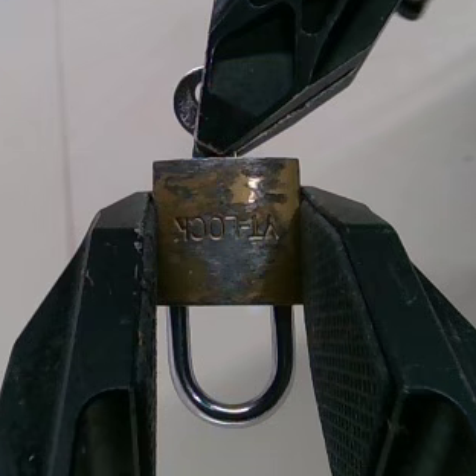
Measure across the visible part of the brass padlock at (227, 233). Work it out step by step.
True size: about 2.3 cm
Edges: (225, 157), (229, 304)
Size in the image = sqrt((229 - 225)^2 + (304 - 157)^2) = 147 px
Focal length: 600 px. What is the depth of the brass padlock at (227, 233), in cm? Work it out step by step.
Depth = focal length * true size / size in the image = 600 * 2.3 / 147 = 9.4 cm
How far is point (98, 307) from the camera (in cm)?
6.7
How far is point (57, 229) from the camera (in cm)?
35.7
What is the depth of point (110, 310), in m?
0.067
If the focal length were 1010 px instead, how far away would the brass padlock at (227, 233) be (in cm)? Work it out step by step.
Depth = focal length * true size / size in the image = 1010 * 2.3 / 147 = 15.8 cm
